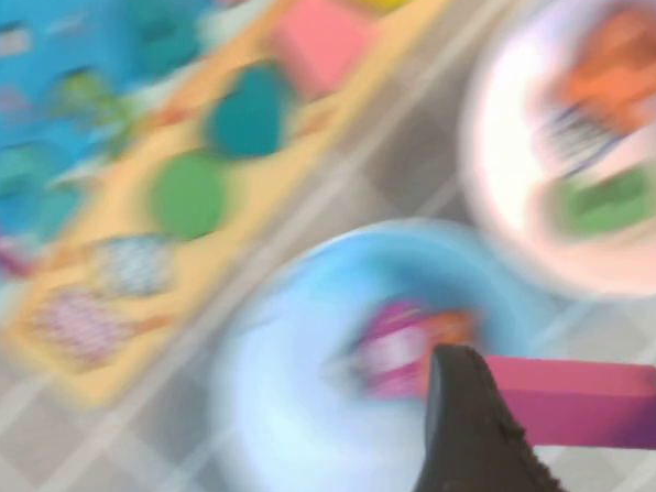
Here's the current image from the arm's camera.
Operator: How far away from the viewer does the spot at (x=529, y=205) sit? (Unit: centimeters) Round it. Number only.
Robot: 27
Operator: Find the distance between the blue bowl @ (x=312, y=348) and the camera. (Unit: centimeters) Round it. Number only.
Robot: 27
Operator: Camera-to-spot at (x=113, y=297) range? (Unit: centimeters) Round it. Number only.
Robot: 27
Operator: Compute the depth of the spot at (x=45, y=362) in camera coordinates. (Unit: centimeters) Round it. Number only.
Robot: 27
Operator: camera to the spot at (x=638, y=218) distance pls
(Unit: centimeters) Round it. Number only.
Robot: 27
